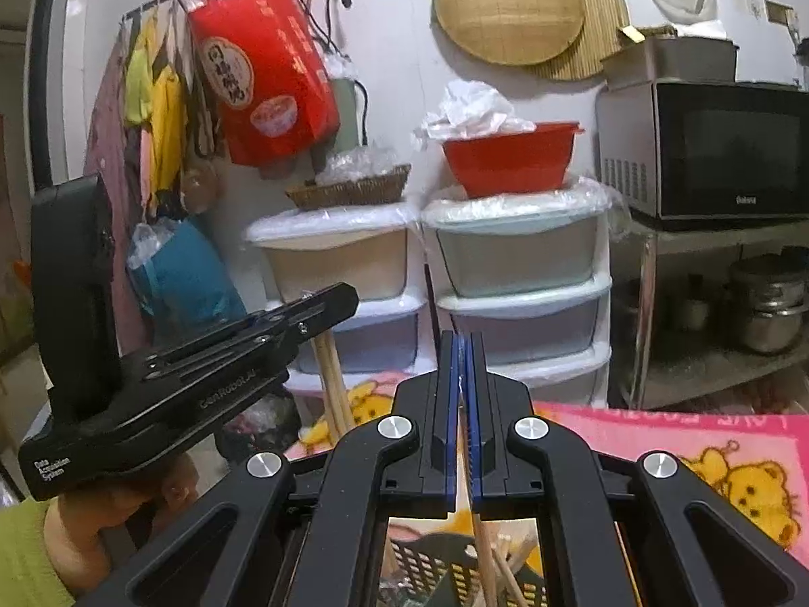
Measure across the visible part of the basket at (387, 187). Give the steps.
Real span ≈ 22.3 cm
Opposite edges: (296, 205), (406, 182)
Span in the image = √((406 - 296)² + (205 - 182)²) = 112 px
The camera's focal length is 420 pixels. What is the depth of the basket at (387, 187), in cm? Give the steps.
Distance from the camera = focal length × real span / span in the image = 420 × 22.3 / 112 = 83.6 cm
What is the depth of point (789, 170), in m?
0.621
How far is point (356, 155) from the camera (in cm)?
79.1
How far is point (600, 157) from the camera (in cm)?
103.0
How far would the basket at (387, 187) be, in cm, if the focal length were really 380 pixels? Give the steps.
Distance from the camera = focal length × real span / span in the image = 380 × 22.3 / 112 = 75.7 cm
